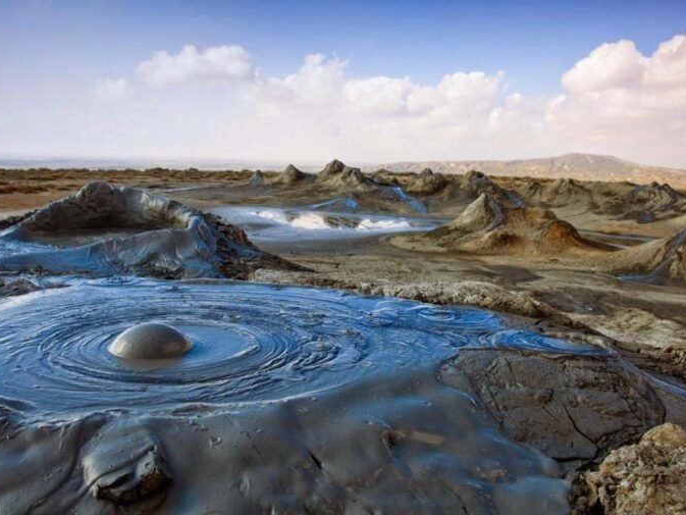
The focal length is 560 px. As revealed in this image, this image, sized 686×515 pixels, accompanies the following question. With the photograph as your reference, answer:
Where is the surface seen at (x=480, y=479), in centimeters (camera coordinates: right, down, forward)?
(59, 95, 240)

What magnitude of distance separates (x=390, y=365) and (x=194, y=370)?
3.82 feet

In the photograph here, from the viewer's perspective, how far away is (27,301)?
4.61 m

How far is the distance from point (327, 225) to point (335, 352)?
13.9m

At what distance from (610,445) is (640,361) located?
65.9 inches

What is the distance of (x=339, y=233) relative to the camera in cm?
1571

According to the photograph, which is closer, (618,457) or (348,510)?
(348,510)

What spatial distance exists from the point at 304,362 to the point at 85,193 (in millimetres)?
6222

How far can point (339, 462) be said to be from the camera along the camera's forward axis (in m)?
2.41

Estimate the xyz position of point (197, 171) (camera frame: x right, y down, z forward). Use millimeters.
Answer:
(-13143, -7727, 51307)

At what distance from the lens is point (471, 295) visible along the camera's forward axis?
5086 mm

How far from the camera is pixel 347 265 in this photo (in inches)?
405

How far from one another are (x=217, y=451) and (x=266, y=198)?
75.5 feet

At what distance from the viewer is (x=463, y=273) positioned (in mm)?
10021

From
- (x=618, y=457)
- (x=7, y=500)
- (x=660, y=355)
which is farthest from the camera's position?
(x=660, y=355)

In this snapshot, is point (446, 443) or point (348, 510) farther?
point (446, 443)

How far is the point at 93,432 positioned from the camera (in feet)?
7.95

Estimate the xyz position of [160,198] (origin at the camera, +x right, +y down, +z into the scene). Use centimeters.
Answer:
(-274, -89, 856)

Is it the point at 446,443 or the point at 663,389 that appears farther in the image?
the point at 663,389

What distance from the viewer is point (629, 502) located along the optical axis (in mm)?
2294

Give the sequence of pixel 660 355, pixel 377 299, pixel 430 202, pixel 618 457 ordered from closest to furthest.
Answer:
pixel 618 457
pixel 660 355
pixel 377 299
pixel 430 202

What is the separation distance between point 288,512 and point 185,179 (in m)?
37.9

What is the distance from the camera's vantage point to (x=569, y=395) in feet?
10.6
